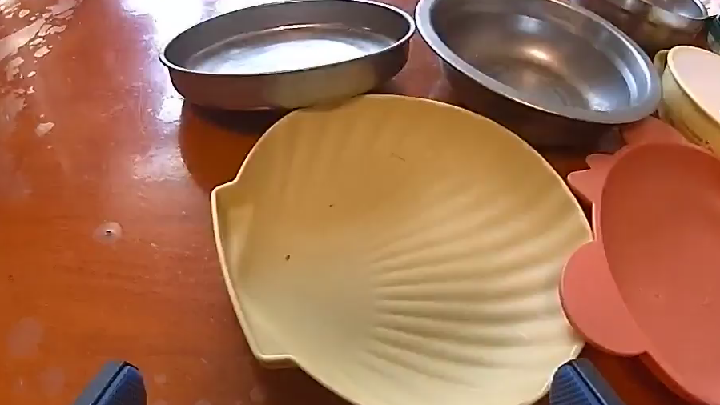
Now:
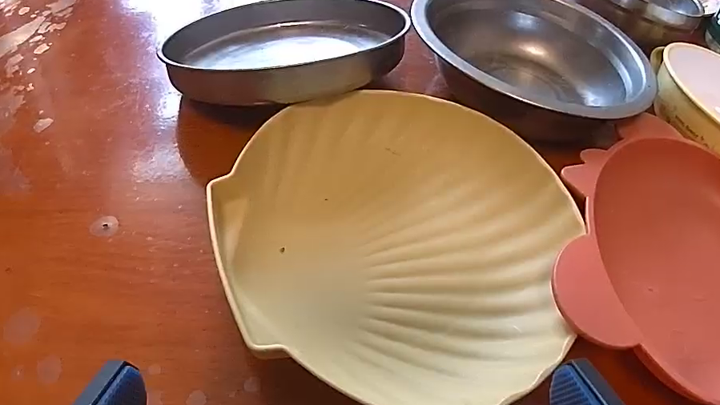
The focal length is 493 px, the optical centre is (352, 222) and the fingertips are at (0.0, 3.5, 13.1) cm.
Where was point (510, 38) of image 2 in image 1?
[514, 42]
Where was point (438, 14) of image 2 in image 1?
[443, 17]
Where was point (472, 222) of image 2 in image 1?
[478, 228]
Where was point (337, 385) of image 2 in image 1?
[345, 395]
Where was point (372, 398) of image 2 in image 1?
out of view
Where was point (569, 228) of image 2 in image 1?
[576, 234]
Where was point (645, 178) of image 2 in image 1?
[651, 183]
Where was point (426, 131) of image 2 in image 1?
[432, 137]
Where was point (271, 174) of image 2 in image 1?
[276, 181]
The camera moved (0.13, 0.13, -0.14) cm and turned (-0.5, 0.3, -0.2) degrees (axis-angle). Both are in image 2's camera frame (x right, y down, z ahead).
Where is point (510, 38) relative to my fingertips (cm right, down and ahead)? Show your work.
Same point in image 1: (514, 42)
Lens distortion: too large to triangulate
Depth ~ 30.2 cm
Right of the camera ~ 10.6 cm
Down from the camera ~ -12.3 cm
Offset = (right, down, depth) - fingertips = (10.6, -12.3, 30.2) - (0.0, 3.5, 13.1) = (10.6, -15.8, 17.1) cm
Would the fingertips close on that exact spot? no
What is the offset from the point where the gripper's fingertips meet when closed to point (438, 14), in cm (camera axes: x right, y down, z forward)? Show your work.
Same point in image 1: (443, 17)
Lens distortion: too large to triangulate
Depth ~ 27.5 cm
Right of the camera ~ 5.2 cm
Down from the camera ~ -12.6 cm
Offset = (right, down, depth) - fingertips = (5.2, -12.6, 27.5) - (0.0, 3.5, 13.1) = (5.2, -16.1, 14.4) cm
Would the fingertips close on that exact spot? no
